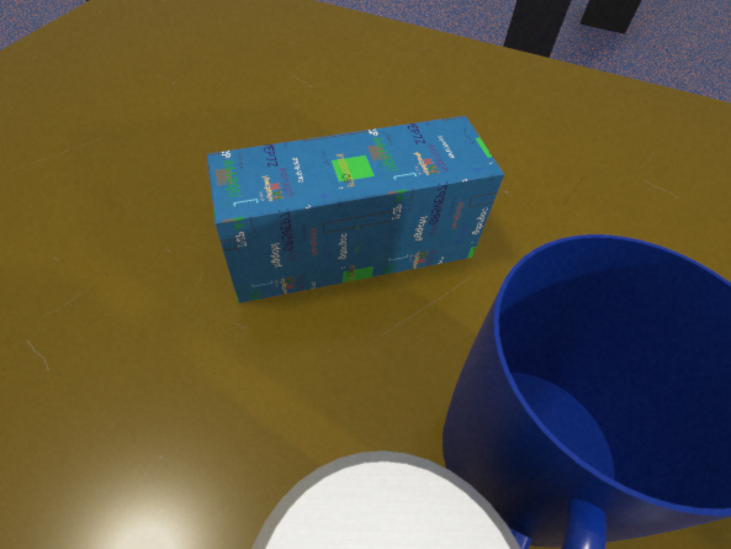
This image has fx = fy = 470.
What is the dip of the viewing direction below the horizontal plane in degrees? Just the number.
54
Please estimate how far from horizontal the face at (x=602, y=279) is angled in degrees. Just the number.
89
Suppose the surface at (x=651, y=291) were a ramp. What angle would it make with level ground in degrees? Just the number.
89
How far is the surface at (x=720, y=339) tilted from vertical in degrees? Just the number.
1
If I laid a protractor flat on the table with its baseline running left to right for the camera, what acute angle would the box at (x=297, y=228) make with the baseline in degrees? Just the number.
16
